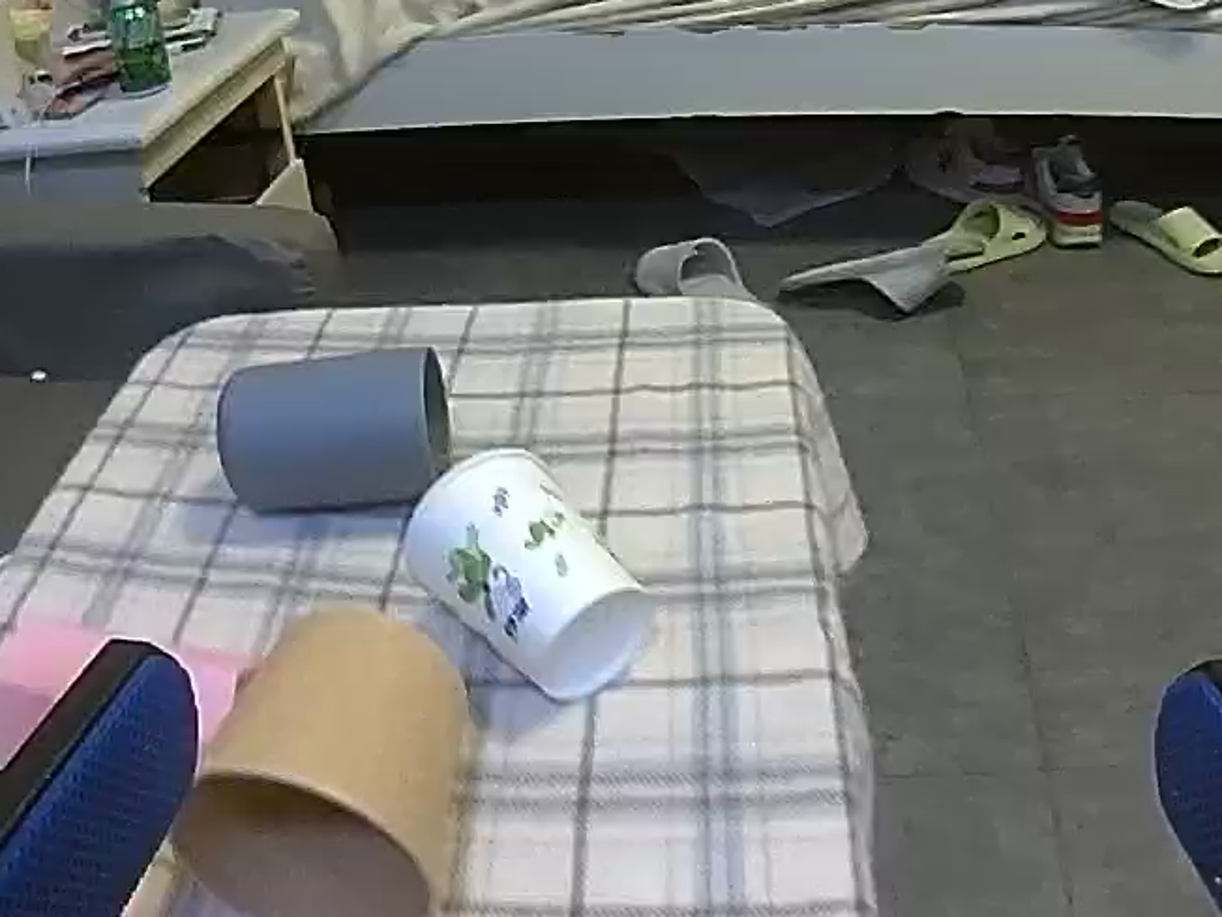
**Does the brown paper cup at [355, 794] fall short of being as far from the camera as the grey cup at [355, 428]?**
yes

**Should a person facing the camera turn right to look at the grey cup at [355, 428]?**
yes

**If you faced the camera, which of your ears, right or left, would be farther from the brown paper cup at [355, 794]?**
left

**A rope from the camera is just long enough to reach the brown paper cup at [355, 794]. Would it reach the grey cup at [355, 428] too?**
no

